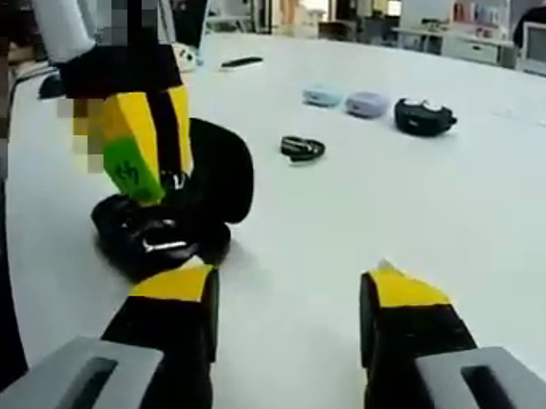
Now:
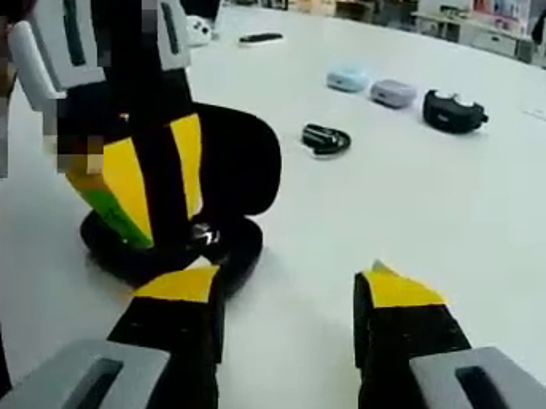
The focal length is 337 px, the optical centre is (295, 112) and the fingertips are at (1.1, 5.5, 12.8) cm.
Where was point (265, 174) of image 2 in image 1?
[242, 185]
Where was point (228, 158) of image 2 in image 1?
[211, 168]
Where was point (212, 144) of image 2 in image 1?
[198, 153]
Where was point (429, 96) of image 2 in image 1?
[399, 104]
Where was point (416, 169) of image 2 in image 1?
[386, 170]
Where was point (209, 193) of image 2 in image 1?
[194, 199]
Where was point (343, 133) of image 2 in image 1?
[318, 142]
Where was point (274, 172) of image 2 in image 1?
[248, 186]
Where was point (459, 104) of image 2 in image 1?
[428, 109]
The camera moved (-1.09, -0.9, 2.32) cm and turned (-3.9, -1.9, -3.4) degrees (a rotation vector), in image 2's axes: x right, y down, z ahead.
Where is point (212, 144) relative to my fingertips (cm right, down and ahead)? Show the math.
Match in image 1: (198, 153)
Lens distortion: small
Without the rotation = (198, 153) rotated by (3.9, 1.9, 3.4) degrees = (209, 124)
Shift in y = 124 - 144 = -20 px
Pixels from centre = 124 - 112 = 12 px
Depth = (focal length · move down - pixels from centre · move ahead) / shift = (337 · (-0.9) - 12 · 2.32) / (-20) = (-303.3 - 27.84) / (-20) = -331.14 / (-20) = 16.6 cm
Right of the camera = (x - centre x) · depth / focal length = (212 - 295) · 16.6 / 337 = -4.1 cm
Down from the camera = (y - centre y) · depth / focal length = (144 - 112) · 16.6 / 337 = 1.6 cm
Offset = (right, down, depth) - fingertips = (-4.1, 1.6, 16.6) - (1.1, 5.5, 12.8) = (-5.2, -3.9, 3.8) cm
Would closing now pinch that exact spot? no
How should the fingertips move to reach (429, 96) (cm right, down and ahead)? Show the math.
Match in image 1: (399, 104)
Lens distortion: too large to triangulate
Estimated depth ≈ 34.8 cm
Right of the camera ≈ 14.6 cm
Down from the camera ≈ -1.8 cm
Offset = (right, down, depth) - fingertips = (14.6, -1.8, 34.8) - (1.1, 5.5, 12.8) = (13.5, -7.3, 22.0) cm
Would closing now pinch that exact spot? no
